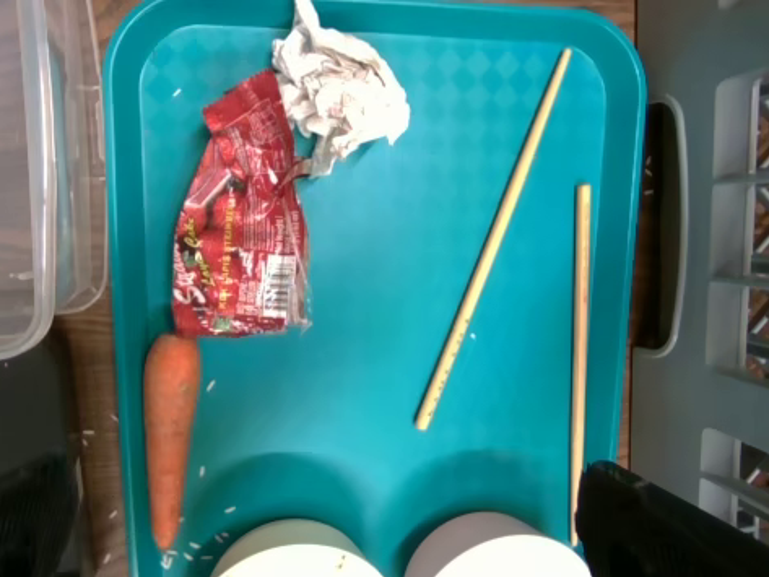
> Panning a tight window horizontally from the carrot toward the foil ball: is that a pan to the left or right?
right
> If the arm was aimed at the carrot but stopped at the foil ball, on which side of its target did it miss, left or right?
right
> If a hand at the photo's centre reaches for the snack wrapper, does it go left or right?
left
